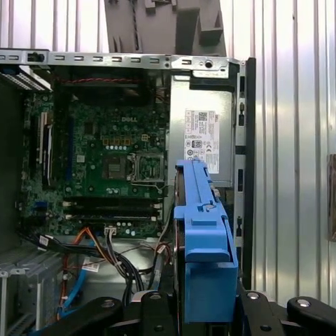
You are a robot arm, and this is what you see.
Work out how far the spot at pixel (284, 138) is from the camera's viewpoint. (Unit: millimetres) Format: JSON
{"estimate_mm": 498}

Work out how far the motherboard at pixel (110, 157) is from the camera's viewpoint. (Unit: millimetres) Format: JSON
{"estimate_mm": 480}

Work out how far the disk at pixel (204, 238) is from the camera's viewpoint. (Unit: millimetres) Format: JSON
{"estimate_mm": 103}

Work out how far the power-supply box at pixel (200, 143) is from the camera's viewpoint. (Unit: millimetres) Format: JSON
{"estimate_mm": 338}

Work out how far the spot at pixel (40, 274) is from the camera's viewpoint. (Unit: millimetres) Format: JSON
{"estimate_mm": 353}

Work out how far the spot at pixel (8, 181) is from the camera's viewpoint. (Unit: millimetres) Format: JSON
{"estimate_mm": 440}

